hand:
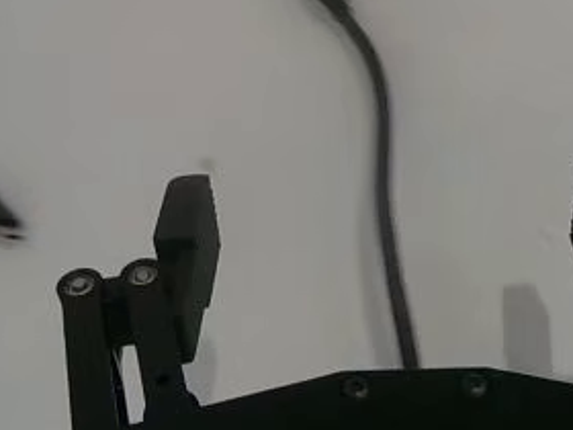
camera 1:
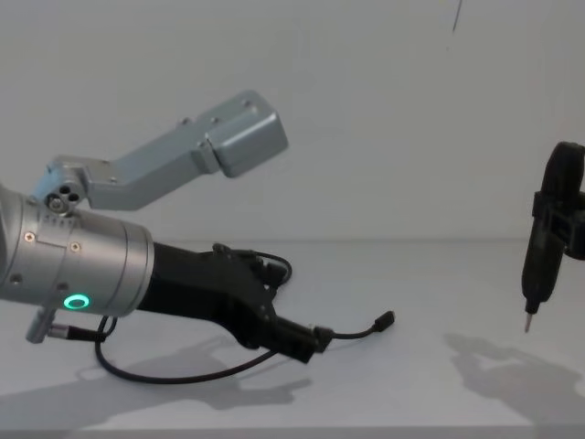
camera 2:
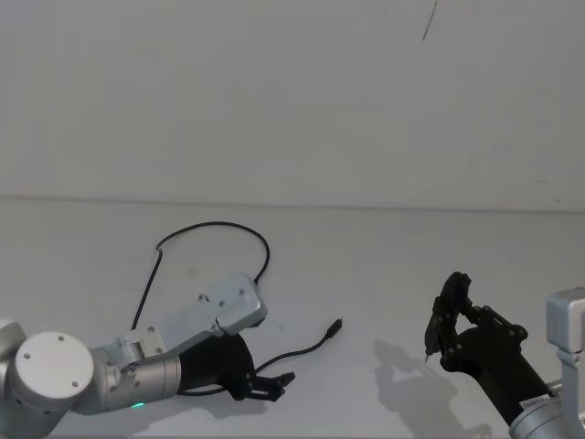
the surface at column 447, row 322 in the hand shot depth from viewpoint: 26.3 centimeters.
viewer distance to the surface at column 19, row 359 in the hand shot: 31.6 centimeters.
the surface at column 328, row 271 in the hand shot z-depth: 28.7 centimeters.
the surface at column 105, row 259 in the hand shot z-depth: 32.3 centimeters.
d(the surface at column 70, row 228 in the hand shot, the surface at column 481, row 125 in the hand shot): 17.0 centimeters.
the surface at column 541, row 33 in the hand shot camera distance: 29.6 centimeters.
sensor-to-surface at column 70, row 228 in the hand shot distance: 33.8 centimeters.
